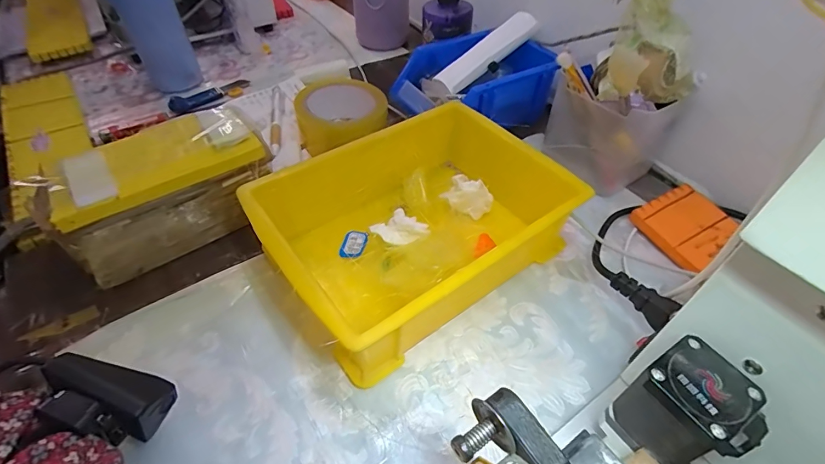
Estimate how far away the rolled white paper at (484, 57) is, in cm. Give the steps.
Opposite edges: (444, 86), (534, 16)
Physical size ~ 13.9 cm
Size in the image = sqrt((534 - 444)**2 + (86 - 16)**2) = 114 px
Focal length ~ 420 px
Depth = focal length * physical size / size in the image = 420 * 13.9 / 114 = 51.2 cm
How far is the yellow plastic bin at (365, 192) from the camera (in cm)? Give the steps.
Opposite edges: (338, 362), (594, 191)
Physical size ~ 26.6 cm
Size in the image = sqrt((594 - 338)**2 + (362 - 191)**2) = 308 px
Depth = focal length * physical size / size in the image = 420 * 26.6 / 308 = 36.3 cm
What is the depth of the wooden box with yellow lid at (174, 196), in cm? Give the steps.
Opposite edges: (54, 239), (265, 143)
Physical size ~ 20.2 cm
Size in the image = sqrt((265 - 54)**2 + (239 - 143)**2) = 232 px
Depth = focal length * physical size / size in the image = 420 * 20.2 / 232 = 36.6 cm
